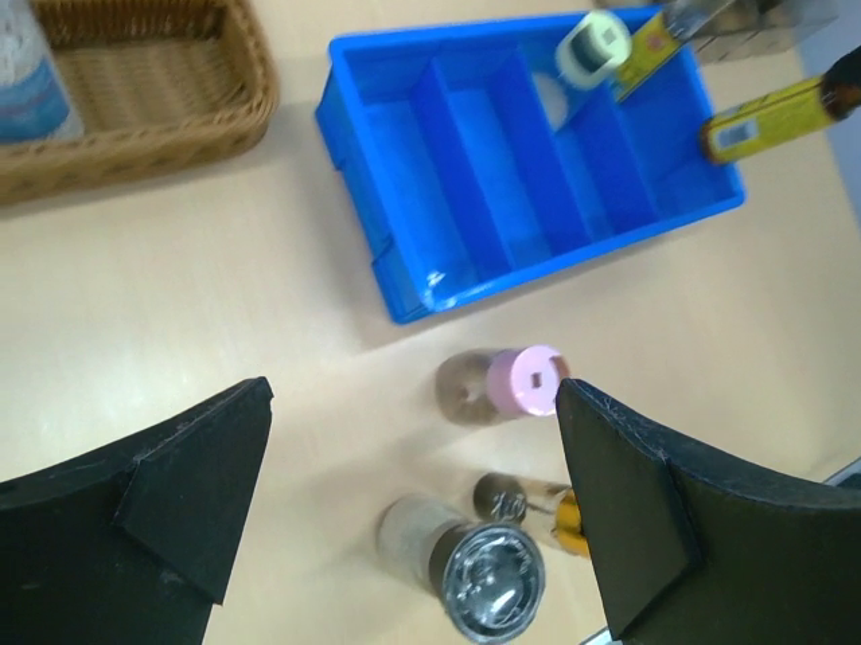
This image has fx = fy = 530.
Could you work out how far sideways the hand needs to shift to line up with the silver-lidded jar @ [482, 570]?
About 3.1 cm right, I think.
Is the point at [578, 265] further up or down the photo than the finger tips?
The point at [578, 265] is further up in the photo.
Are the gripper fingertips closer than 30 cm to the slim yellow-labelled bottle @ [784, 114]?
no
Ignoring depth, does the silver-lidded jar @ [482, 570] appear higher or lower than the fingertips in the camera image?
In the camera image, the silver-lidded jar @ [482, 570] appears lower than the fingertips.
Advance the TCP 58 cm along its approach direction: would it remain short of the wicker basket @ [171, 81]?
no
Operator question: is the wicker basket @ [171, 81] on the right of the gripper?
no
